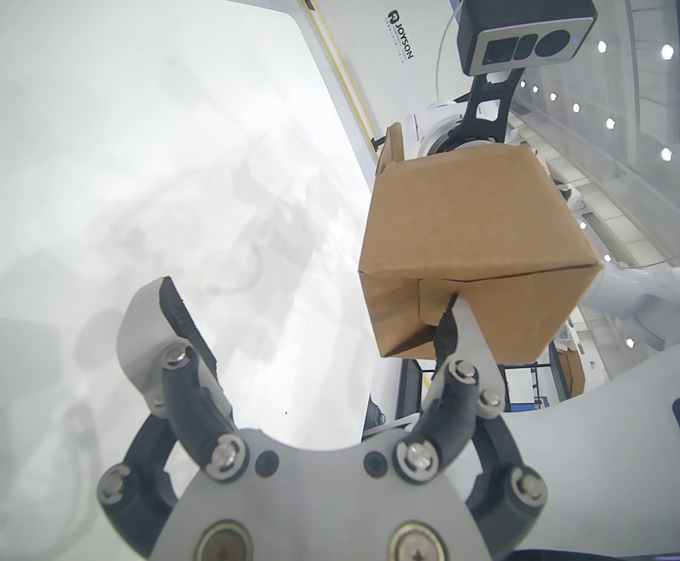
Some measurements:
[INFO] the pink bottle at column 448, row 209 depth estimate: not in view
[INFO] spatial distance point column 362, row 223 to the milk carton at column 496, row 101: no milk carton in view
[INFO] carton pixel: column 467, row 212
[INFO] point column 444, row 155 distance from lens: 14 cm
